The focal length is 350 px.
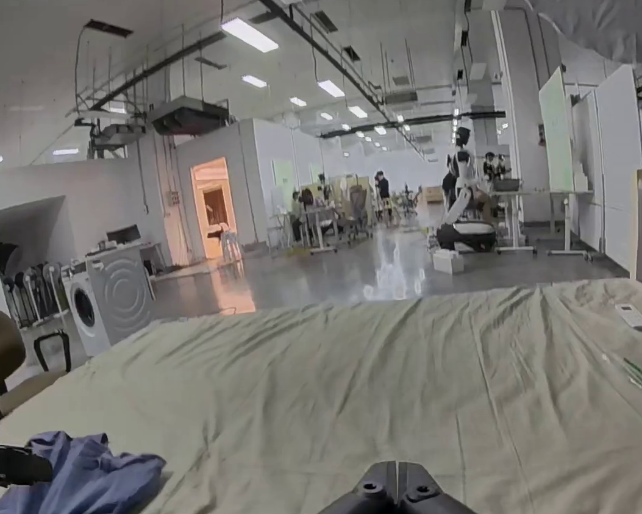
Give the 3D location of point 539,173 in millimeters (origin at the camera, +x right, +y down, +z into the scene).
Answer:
(3482, -1534, 4865)

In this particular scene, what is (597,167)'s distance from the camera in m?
2.65

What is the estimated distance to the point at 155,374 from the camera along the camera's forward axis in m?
0.87

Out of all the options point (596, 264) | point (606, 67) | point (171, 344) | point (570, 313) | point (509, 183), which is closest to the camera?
point (570, 313)

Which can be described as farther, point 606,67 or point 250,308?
point 606,67

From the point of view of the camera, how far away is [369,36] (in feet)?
23.91

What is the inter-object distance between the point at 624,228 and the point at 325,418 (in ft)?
9.97

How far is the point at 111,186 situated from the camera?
22.979ft

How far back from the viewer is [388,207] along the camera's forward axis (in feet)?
23.79

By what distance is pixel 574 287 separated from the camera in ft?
2.88

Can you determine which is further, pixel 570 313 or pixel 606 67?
pixel 606 67

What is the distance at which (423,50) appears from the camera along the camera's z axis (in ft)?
23.74

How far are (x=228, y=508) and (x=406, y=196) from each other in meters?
7.26

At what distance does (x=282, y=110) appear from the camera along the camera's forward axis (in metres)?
8.07

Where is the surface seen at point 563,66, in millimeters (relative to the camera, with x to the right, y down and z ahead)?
(3961, -3651, 4569)

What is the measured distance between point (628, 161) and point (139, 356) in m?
3.31

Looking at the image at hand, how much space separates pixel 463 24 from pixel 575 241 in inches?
209.19

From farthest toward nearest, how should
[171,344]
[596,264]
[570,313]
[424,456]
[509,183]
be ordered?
[509,183] > [596,264] > [171,344] > [570,313] > [424,456]

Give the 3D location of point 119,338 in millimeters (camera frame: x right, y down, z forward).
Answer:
(-1685, 579, 2540)

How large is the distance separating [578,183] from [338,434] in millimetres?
3774

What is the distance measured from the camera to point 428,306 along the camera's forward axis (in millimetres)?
974

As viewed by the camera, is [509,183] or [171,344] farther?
[509,183]

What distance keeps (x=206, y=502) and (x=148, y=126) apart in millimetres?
8706
